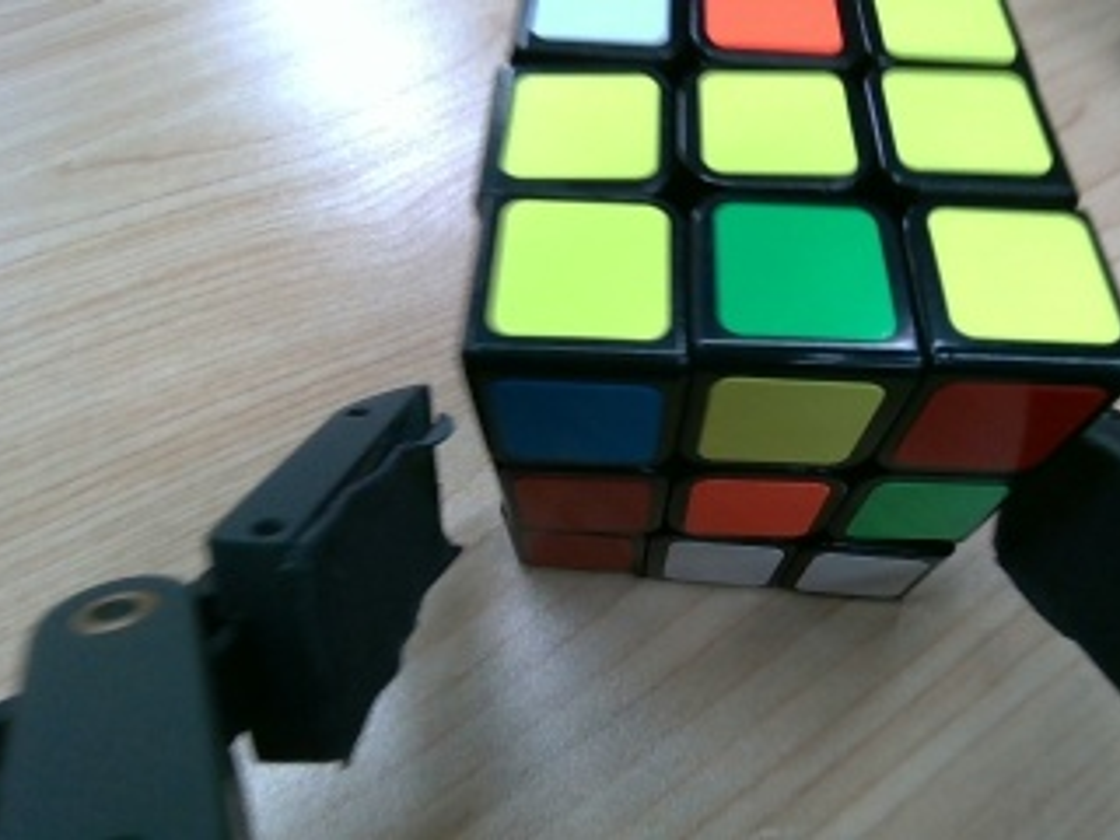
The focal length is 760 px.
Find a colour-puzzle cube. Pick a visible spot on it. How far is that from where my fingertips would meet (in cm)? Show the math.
Where the fingertips would meet: pixel (710, 432), depth ≈ 11.2 cm
Colour-puzzle cube: pixel (796, 337), depth ≈ 5.8 cm
Ahead = object depth - fingertip depth = 5.8 - 11.2 = -5.4 cm
Right of the fingertips ≈ 0.2 cm
Down from the fingertips ≈ -0.8 cm
Total distance = √(ahead² + right² + down²) = √((-5.4)² + 0.2² + (-0.8)²) = 5.5 cm
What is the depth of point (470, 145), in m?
0.155
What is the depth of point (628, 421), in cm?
6.4
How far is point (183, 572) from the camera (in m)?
0.109
